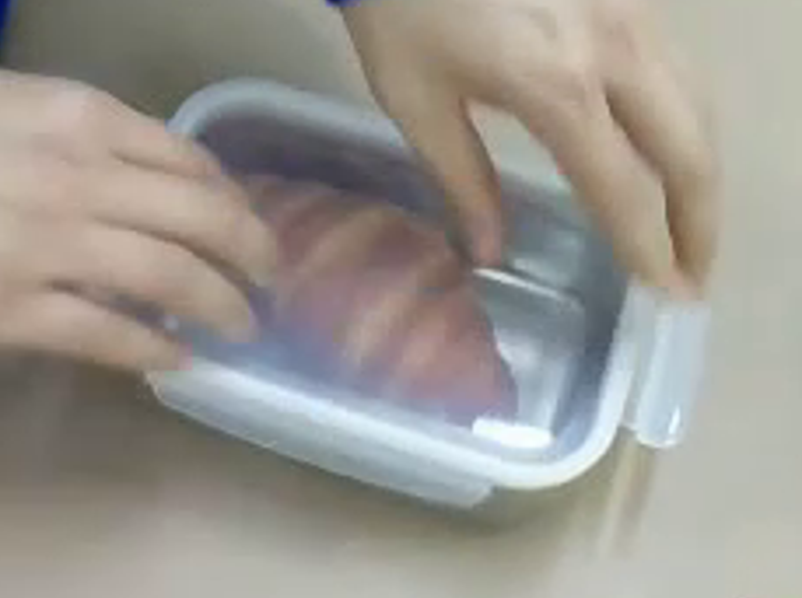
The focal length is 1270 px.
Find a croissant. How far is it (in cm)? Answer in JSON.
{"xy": [376, 305], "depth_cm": 46.4}
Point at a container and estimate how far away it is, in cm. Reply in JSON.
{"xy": [604, 358], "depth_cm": 47.7}
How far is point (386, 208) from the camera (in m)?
0.500
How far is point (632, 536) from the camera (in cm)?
46.6
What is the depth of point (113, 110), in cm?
39.2
